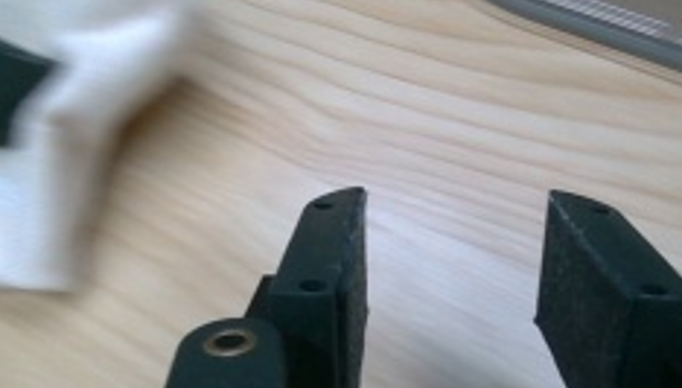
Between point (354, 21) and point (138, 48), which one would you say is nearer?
point (138, 48)

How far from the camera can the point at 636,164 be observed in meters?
0.145

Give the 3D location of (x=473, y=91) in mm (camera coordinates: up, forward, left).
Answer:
(27, 167, -36)

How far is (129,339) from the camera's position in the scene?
0.142 m

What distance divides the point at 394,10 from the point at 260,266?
91 mm

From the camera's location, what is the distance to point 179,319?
0.468 feet

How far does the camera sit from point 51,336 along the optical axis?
5.75 inches

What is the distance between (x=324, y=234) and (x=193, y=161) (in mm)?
92

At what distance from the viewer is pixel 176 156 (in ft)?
0.561

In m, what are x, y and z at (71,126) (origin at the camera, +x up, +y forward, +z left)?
(0.015, 0.152, 0.061)

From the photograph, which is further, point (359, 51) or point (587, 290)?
point (359, 51)

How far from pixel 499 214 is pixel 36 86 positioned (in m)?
0.109

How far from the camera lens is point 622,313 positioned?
0.227ft

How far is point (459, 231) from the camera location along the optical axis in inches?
5.65

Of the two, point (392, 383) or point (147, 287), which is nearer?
point (392, 383)

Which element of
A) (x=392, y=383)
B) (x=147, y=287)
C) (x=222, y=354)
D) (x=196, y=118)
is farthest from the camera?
(x=196, y=118)

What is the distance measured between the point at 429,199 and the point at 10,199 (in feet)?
0.325

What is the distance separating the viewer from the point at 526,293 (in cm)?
13.2

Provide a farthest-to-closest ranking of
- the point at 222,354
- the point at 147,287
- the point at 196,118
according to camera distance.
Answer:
the point at 196,118
the point at 147,287
the point at 222,354

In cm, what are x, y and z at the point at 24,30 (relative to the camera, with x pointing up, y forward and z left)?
(3.8, 15.6, 7.3)

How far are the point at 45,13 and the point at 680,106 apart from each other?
15.5 centimetres

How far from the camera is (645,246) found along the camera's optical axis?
7.8cm
